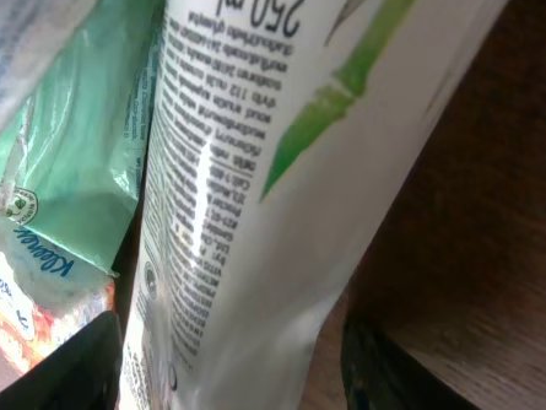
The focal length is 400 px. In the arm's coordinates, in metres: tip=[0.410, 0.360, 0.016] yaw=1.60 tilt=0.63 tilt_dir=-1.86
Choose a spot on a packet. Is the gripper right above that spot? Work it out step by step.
Packet: pixel (317, 55)
Going straight down, the gripper lands at: (226, 334)
Gap right in the picture ≈ 0.028 m
Gap up in the picture ≈ 0.060 m
Picture right, in the arm's axes = (cos(yaw), sin(yaw)) = (cos(1.60), sin(1.60)) = (-0.029, 1.000)
Picture up, in the arm's axes = (-sin(yaw), cos(yaw)) = (-1.000, -0.029)
Move = gap right * picture right + gap up * picture up = 0.028 * (-0.029, 1.000) + 0.060 * (-1.000, -0.029) = (-0.061, 0.026) m
Goal = tip + move = (0.410, 0.360) + (-0.061, 0.026) = (0.349, 0.386) m
Distance to move = sqrt((-0.061)^2 + 0.026^2) = 0.066 m
Lined up (within 0.02 m)? 0.066 >= 0.02, so no
